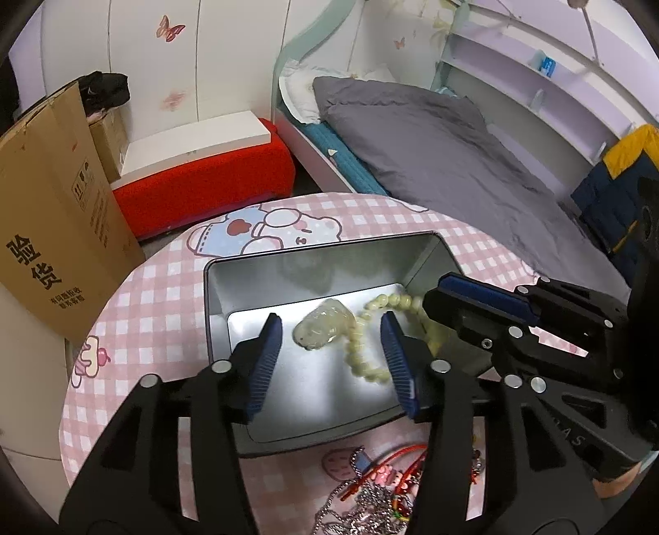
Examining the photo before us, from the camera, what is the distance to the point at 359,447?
13.3 cm

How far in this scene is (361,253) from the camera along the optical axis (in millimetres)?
150

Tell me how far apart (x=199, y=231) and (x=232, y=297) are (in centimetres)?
9.3

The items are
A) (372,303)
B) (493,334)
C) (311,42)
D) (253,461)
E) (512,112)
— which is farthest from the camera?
(512,112)

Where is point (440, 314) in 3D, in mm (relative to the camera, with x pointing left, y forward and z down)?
(-54, 116, 24)

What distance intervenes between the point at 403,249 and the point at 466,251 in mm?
135

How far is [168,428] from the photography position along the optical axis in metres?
0.056

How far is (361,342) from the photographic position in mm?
168

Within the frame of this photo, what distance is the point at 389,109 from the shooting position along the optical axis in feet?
3.043

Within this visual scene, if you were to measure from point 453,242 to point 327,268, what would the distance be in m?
0.170

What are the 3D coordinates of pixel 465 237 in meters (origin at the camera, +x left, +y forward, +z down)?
(-0.156, 0.261, -0.032)

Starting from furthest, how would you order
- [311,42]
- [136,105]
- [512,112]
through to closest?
[512,112] → [311,42] → [136,105]

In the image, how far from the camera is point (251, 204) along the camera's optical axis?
1.081m

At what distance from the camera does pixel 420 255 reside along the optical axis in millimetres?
171

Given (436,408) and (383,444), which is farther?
(383,444)

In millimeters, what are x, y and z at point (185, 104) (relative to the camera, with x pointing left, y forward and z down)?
(651, 834, -717)

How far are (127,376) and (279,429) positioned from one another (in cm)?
11.3

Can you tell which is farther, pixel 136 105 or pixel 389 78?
pixel 389 78

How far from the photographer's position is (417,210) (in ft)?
0.891

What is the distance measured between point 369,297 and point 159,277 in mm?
169

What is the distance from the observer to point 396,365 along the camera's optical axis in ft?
0.305

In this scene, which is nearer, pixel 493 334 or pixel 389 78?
pixel 493 334

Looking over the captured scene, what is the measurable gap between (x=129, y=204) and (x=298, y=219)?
2.920 feet
